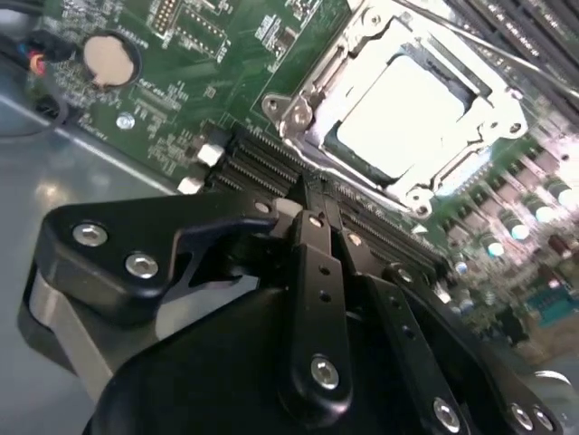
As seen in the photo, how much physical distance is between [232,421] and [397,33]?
0.138m

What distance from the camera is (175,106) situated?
0.531 feet

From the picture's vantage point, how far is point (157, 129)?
0.553ft

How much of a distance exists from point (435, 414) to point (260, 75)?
136mm

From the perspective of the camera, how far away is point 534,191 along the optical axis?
0.579ft

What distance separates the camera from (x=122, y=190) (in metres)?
0.163

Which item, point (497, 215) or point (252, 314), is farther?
point (497, 215)

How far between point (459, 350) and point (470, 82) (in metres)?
0.107

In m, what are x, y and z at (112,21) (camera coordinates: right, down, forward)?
(-0.070, -0.078, 0.143)

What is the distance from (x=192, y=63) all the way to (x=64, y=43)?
5.3 centimetres

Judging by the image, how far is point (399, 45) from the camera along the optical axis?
137 mm

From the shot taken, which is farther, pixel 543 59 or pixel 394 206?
pixel 394 206

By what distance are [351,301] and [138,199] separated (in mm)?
64

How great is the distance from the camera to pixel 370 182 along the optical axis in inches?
6.93

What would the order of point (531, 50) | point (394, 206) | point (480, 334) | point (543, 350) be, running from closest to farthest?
1. point (531, 50)
2. point (394, 206)
3. point (543, 350)
4. point (480, 334)

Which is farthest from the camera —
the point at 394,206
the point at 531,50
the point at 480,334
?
the point at 480,334

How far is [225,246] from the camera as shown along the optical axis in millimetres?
106

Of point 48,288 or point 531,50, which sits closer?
point 48,288

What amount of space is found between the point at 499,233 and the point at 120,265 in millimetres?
191

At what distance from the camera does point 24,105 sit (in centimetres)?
16.0

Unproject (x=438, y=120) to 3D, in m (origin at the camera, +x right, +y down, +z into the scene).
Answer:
(0.064, -0.040, 0.152)

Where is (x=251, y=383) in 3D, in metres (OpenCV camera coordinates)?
(-0.006, 0.029, 0.062)

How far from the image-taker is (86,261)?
0.065 meters
